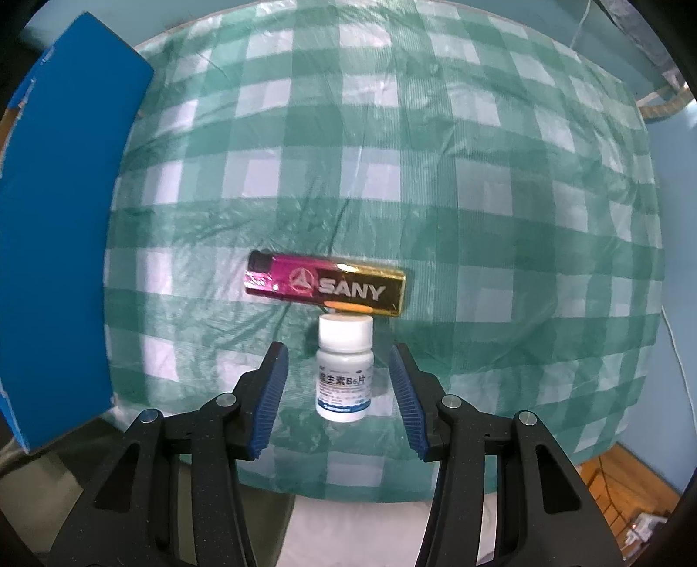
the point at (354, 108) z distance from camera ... 13.2 cm
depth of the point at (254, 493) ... 14.8 cm
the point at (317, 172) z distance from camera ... 13.6 cm
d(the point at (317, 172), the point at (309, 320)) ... 7.9 cm
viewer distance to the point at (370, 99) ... 13.1 cm
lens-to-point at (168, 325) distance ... 14.8 cm
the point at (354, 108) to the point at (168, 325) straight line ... 17.6 cm
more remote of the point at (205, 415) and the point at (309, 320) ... the point at (309, 320)
